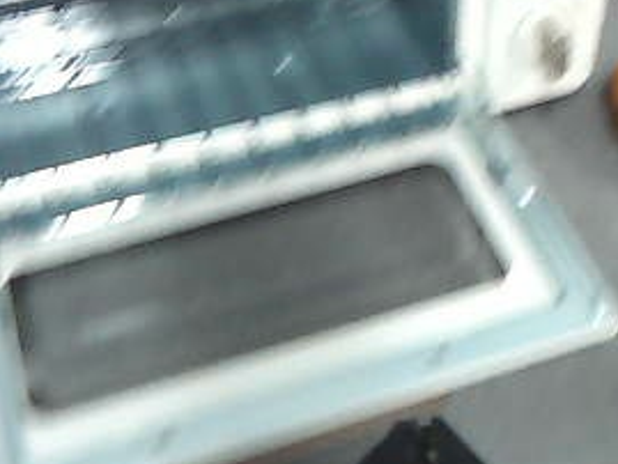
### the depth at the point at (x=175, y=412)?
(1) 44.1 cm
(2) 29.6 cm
1

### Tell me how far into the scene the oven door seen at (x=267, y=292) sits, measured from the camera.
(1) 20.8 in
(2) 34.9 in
1

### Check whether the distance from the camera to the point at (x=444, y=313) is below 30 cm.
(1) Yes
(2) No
2

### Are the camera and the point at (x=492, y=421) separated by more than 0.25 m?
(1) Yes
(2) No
1

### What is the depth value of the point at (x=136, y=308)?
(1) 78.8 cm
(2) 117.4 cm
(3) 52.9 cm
3

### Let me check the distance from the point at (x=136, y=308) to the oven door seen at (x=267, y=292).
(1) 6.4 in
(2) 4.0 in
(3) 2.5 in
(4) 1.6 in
3

